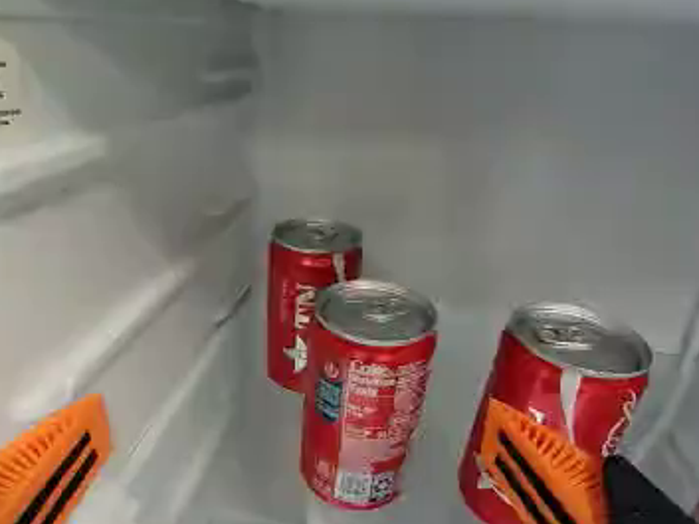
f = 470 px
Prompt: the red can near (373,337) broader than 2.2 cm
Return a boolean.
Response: True

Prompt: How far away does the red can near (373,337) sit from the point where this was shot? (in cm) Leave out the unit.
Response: 19.0

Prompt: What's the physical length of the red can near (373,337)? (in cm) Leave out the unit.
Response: 10.9

